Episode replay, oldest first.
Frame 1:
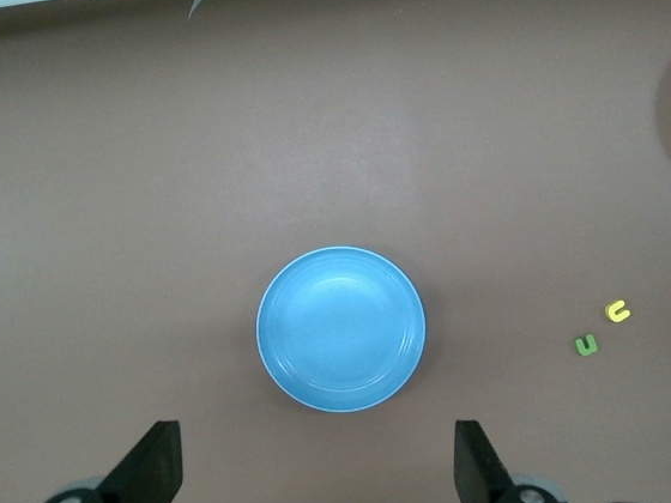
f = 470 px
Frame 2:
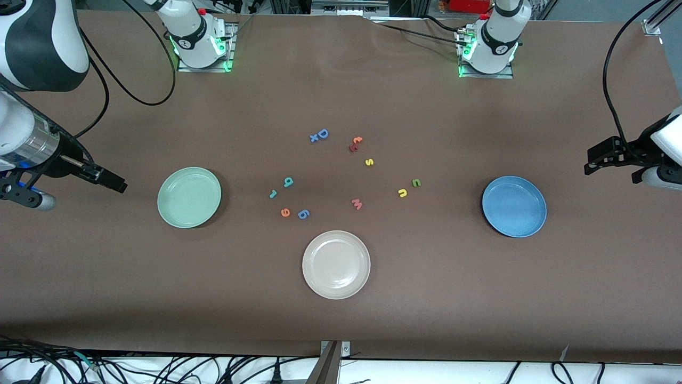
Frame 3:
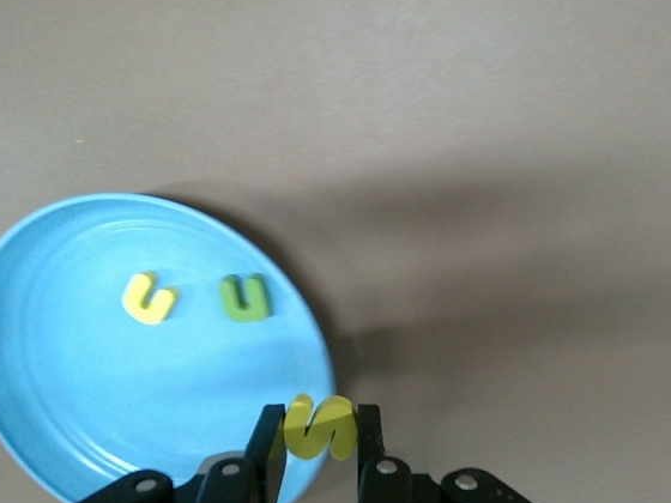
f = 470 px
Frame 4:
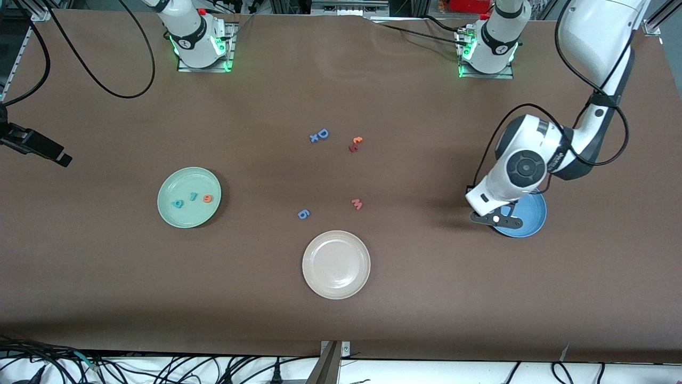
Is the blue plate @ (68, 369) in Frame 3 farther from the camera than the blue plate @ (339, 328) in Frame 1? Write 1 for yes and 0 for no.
0
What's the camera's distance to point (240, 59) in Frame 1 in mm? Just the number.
553
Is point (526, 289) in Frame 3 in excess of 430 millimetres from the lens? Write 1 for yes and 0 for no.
0
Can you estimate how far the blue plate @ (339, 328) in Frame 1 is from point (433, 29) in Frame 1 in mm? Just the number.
375
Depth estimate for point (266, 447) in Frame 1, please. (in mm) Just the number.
575
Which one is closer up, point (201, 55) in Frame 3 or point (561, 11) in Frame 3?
point (561, 11) in Frame 3
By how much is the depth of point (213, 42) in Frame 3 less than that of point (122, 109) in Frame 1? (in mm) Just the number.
342
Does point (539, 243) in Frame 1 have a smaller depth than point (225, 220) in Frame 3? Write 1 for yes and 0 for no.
0
